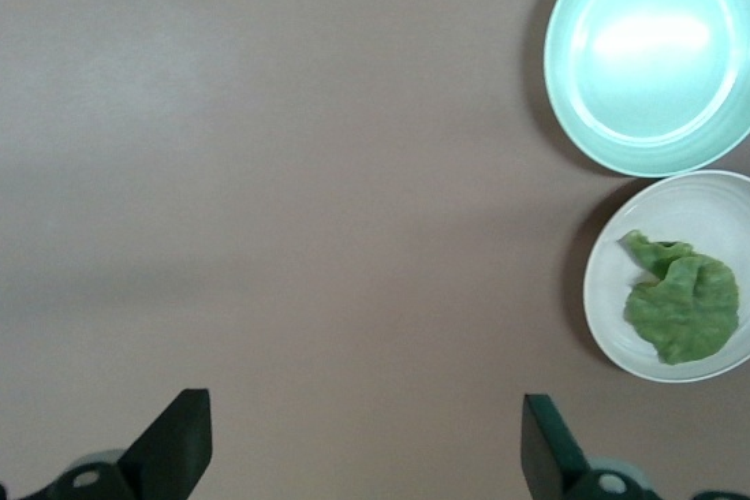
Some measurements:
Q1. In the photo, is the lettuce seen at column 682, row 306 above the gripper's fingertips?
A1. Yes.

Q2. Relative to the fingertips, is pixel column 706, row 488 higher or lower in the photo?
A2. In the photo, pixel column 706, row 488 appears lower than the fingertips.

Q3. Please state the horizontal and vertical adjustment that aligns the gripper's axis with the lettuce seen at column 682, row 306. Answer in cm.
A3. It's 26.4 cm right and 4.4 cm down in the gripper's frame.

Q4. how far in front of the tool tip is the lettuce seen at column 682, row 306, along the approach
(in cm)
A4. Approx. 30.7 cm.

